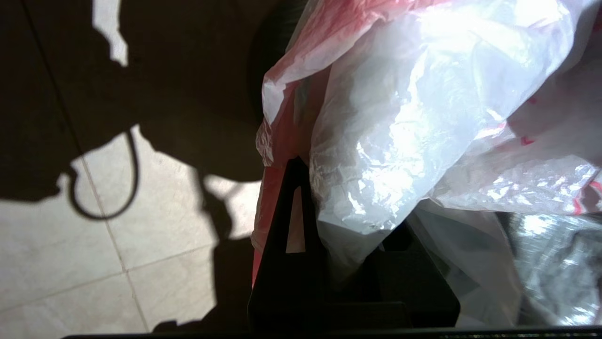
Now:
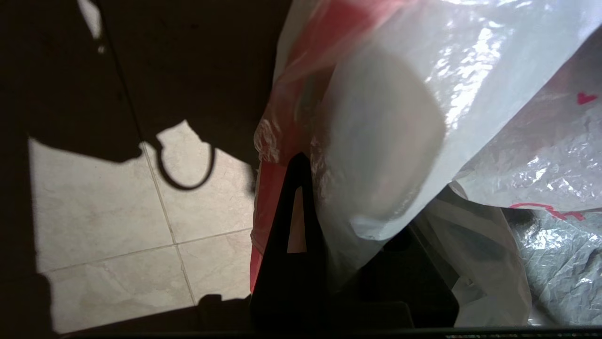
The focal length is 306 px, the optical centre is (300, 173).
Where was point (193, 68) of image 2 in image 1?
[137, 97]
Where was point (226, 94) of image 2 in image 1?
[171, 121]
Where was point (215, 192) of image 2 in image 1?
[165, 214]
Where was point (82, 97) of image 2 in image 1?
[20, 129]
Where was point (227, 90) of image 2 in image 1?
[172, 116]
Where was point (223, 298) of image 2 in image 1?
[178, 323]
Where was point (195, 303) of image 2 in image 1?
[149, 331]
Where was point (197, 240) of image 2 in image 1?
[148, 265]
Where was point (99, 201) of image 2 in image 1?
[40, 235]
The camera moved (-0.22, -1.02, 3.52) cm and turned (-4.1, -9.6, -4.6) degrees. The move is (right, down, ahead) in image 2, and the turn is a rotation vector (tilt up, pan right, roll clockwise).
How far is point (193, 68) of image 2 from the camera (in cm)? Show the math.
Match in image 1: (137, 97)
Lens distortion: small
With the camera's turn undone = (137, 97) rotated by (4.1, 9.6, 4.6) degrees = (202, 69)
Parallax in x = 202 - 193 = 9 px, too small to triangulate
Estimated depth: about 30.5 cm
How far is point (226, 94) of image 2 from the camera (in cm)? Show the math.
Match in image 1: (171, 121)
Lens distortion: small
With the camera's turn undone = (171, 121) rotated by (4.1, 9.6, 4.6) degrees = (232, 94)
Parallax in x = 232 - 226 = 6 px, too small to triangulate
Estimated depth: about 32.7 cm
